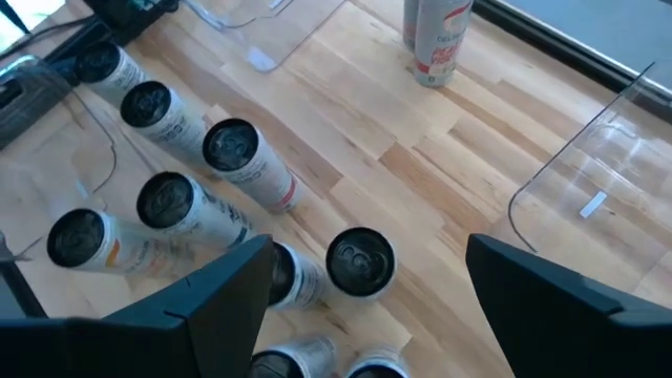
- gripper lateral delta to the soda can at (183, 211): 6.0 inches to the left
- jaw tips to the white can at (242, 156) forward along the gripper's axis: 8.1 inches
- fingertips to the soda can at (183, 211) along approach axis: 7.0 inches
- required lateral move for the white can at (242, 156): left
